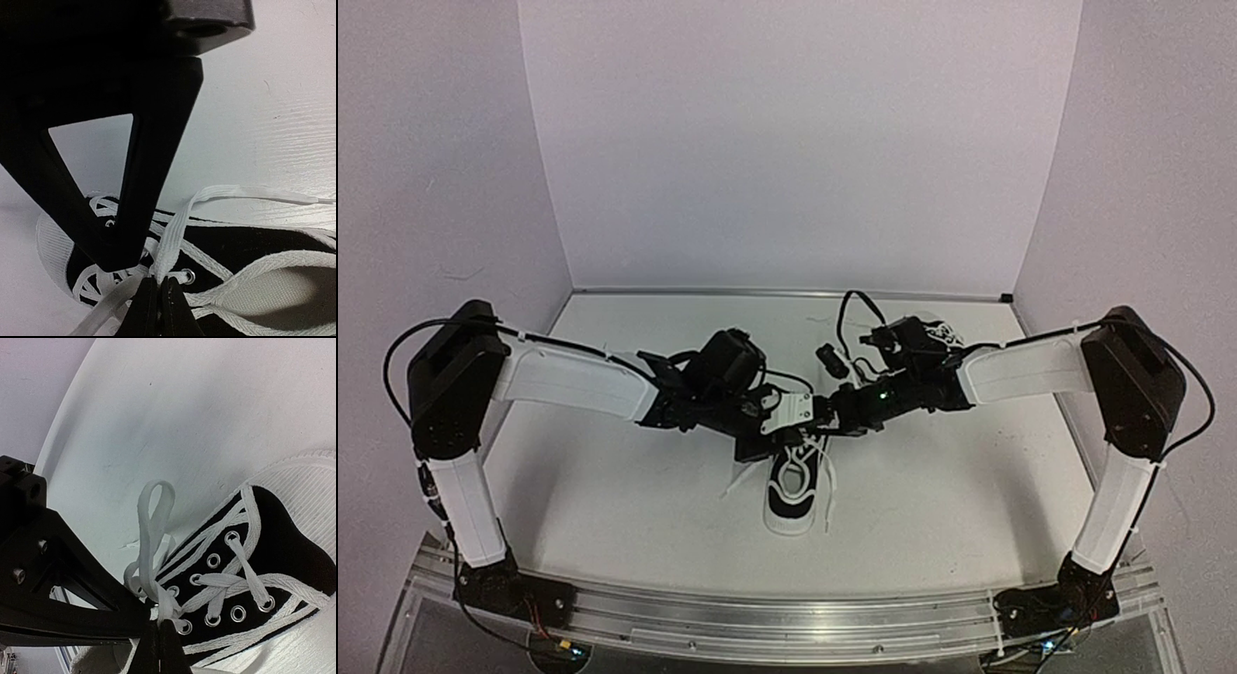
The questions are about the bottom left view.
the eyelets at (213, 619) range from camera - 114 mm
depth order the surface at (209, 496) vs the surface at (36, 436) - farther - the surface at (36, 436)
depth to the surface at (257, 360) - 176 mm
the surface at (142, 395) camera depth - 284 mm
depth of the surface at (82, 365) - 486 mm
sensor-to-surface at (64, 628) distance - 88 mm
